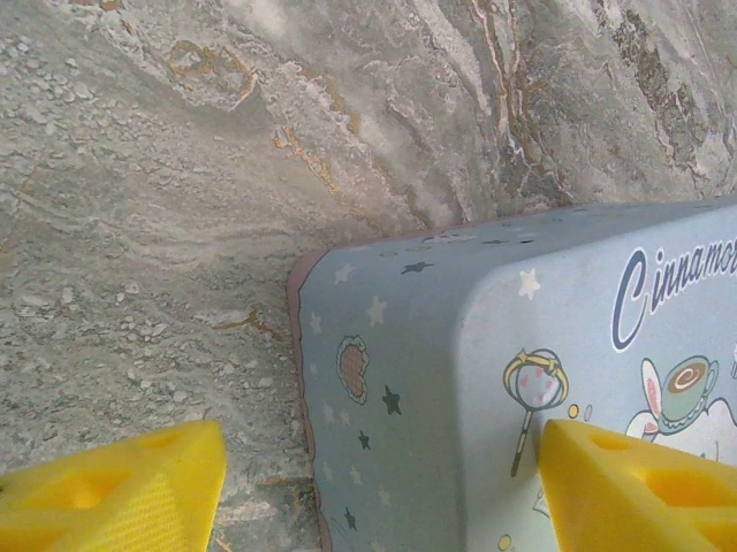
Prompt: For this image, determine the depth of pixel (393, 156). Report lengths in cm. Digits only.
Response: 15.1

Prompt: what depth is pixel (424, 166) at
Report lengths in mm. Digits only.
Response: 159

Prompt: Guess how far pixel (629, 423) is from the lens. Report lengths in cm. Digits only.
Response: 11.4

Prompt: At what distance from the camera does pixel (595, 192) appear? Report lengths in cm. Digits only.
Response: 22.3

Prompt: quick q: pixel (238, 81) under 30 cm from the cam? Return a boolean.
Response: true

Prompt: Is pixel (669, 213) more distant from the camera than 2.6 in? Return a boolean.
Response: true

